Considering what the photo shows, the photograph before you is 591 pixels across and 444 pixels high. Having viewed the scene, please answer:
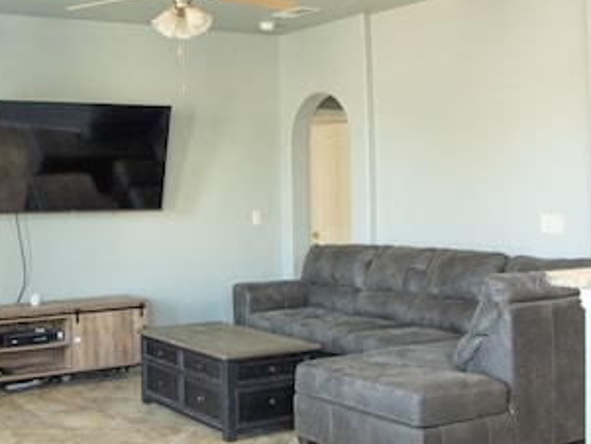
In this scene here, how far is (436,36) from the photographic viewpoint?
632cm

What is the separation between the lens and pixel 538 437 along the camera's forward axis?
440cm

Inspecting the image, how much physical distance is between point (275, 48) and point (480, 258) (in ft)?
9.41

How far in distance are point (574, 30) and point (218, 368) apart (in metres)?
2.94

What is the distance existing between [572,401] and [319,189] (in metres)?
4.15

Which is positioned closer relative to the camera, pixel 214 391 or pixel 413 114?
pixel 214 391

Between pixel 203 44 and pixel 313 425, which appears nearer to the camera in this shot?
pixel 313 425

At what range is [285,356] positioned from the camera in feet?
16.6

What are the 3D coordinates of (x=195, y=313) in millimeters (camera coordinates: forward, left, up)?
(7256, 833, -751)

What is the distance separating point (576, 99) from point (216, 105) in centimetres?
300

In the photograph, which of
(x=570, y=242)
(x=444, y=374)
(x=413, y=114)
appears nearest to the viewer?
(x=444, y=374)

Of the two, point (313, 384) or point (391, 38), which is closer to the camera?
point (313, 384)

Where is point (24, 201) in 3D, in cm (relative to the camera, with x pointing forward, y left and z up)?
(624, 198, 15)

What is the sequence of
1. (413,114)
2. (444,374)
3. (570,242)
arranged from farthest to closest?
1. (413,114)
2. (570,242)
3. (444,374)

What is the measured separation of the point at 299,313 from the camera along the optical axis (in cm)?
637

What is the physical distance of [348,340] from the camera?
5522 mm

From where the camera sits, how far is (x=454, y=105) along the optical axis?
6258mm

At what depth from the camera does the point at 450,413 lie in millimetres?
4044

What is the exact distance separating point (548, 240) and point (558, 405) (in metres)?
1.51

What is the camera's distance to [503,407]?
425 cm

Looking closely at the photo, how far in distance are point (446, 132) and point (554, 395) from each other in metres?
2.41

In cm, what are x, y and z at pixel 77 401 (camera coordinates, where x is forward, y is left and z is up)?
(580, 145, -119)

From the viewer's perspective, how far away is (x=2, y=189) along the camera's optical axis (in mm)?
6133
